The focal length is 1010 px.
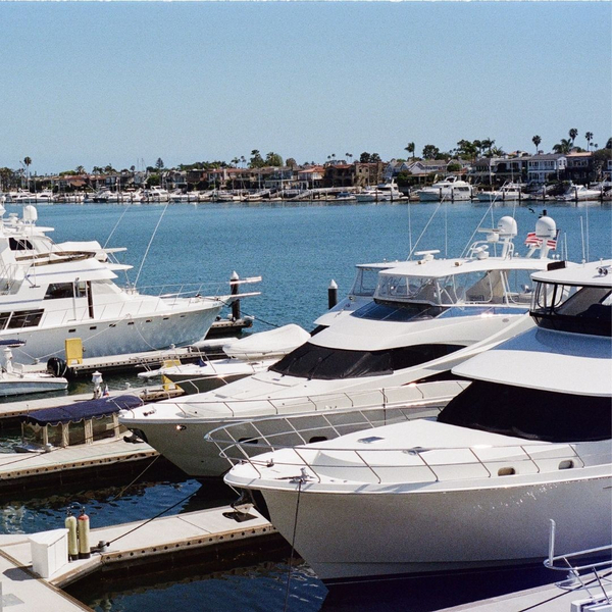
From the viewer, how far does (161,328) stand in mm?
31172

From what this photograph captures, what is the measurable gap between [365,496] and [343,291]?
34.6 metres

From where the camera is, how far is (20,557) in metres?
13.8

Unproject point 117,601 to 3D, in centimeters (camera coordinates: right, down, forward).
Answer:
(-258, 404, 1384)

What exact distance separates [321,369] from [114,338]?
14.0m

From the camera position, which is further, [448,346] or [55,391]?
[55,391]

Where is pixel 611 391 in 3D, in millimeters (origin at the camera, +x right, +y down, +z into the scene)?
(3883, 1083, 12859)

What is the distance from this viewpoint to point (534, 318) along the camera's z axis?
14938mm

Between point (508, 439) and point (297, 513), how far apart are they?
9.46 feet

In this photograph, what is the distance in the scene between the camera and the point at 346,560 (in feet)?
42.2

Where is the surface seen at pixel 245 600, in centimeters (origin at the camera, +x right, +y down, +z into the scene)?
(-83, 403, 1385)

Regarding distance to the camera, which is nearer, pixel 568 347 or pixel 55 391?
pixel 568 347

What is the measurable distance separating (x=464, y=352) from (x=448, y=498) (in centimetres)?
607

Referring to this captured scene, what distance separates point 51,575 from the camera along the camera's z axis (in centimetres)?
1333

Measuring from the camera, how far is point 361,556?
12781 mm

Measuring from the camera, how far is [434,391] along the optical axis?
17422mm

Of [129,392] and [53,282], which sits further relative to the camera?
[53,282]

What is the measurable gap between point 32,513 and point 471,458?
330 inches

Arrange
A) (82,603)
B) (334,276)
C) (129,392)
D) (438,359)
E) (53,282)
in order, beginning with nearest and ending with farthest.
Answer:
(82,603)
(438,359)
(129,392)
(53,282)
(334,276)

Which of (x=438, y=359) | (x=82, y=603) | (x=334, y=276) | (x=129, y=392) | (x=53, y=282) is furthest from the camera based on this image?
(x=334, y=276)

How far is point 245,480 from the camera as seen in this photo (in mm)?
12711

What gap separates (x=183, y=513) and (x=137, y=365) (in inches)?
520

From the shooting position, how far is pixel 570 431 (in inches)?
507
